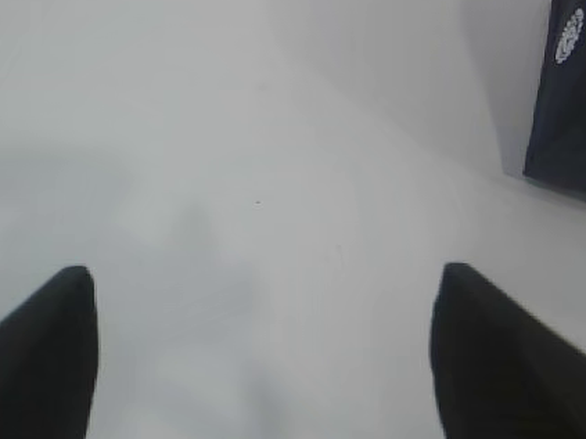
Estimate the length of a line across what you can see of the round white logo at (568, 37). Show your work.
True span ≈ 3.4 cm
Opposite edges: (558, 63), (581, 10)
Apparent span = √((581 - 558)² + (63 - 10)²) = 58 px
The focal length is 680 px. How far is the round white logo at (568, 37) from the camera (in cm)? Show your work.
Depth = focal length · true span / apparent span = 680 · 3.4 / 58 = 39.9 cm
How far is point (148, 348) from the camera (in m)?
0.365
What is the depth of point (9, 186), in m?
0.429
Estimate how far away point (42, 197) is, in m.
0.424
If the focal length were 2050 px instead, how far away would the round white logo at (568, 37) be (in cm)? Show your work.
Depth = focal length · true span / apparent span = 2050 · 3.4 / 58 = 120.2 cm
